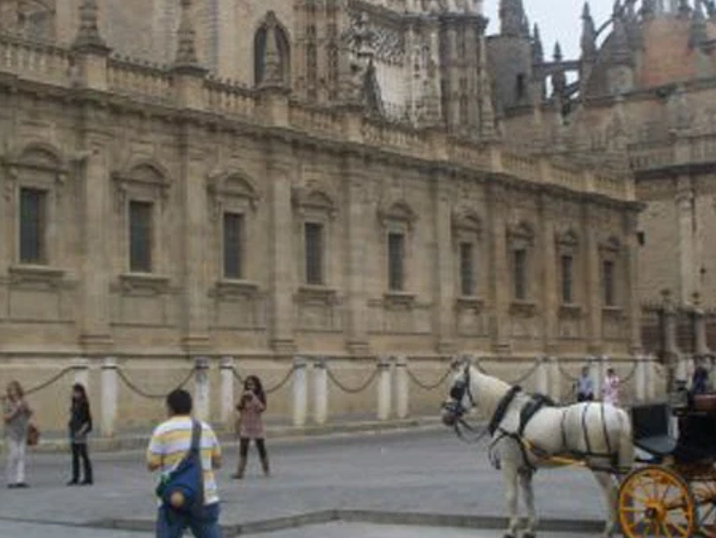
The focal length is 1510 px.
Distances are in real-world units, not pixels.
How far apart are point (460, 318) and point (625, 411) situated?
2621cm

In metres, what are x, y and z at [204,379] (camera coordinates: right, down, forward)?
(-2.89, 2.08, 28.47)

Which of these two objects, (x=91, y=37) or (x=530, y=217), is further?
(x=530, y=217)

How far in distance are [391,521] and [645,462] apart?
10.3ft

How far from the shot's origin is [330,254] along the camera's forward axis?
35594 mm

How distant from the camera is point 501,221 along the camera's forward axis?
41581 millimetres

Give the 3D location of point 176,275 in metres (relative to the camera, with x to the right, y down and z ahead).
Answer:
(-3.80, 0.13, 31.49)

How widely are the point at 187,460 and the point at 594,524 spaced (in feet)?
18.5

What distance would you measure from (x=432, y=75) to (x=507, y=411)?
47.8 m

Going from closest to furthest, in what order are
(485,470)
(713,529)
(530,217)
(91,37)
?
(713,529) < (485,470) < (91,37) < (530,217)

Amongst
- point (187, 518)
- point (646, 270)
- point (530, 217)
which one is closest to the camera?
point (187, 518)

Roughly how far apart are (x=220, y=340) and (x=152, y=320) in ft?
6.22

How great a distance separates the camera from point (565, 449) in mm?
13233

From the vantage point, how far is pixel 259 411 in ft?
71.0

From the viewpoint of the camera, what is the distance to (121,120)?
3035 centimetres

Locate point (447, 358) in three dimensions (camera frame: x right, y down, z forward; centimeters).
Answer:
(228, 228, 3866)

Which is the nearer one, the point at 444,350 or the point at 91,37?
the point at 91,37

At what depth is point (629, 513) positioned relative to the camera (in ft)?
40.9

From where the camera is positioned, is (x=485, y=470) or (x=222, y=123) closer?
(x=485, y=470)

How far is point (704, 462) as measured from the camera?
12.3m

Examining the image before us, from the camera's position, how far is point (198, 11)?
1792 inches

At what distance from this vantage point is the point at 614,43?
7342cm

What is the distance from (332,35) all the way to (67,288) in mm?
23602
